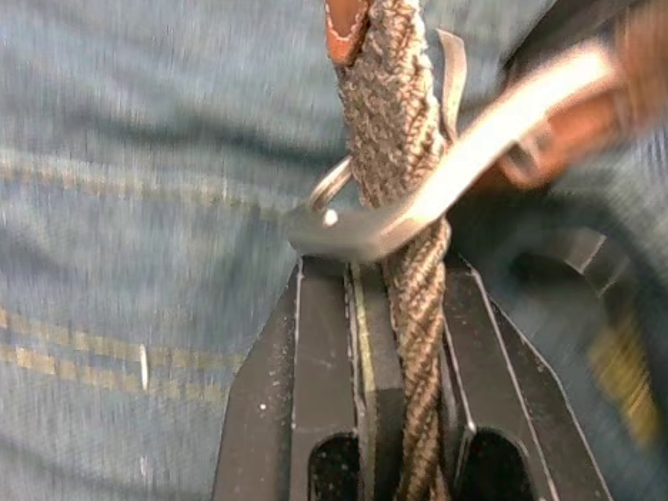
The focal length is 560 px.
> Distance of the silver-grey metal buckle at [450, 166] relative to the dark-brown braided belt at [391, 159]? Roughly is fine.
1 cm
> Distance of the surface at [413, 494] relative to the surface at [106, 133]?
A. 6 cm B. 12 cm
B
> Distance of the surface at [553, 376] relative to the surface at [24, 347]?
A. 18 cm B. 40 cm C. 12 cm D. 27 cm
C
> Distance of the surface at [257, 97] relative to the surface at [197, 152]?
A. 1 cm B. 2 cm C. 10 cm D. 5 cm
B
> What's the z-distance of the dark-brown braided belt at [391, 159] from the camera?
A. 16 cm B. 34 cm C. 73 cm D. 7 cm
D
